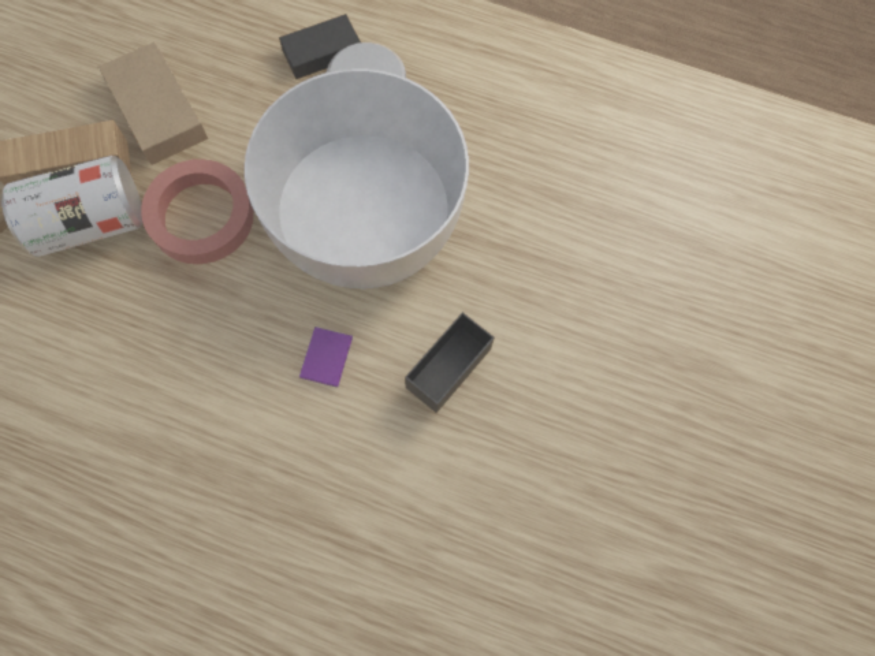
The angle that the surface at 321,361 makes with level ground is 0°.
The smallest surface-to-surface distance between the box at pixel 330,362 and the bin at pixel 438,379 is 6.3 cm.
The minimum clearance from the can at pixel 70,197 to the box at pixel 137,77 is 2.4 cm.
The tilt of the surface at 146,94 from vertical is 90°.
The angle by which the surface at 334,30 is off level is 0°.
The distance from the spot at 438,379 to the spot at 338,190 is 22.9 cm.
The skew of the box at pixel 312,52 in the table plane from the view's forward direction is 61°.
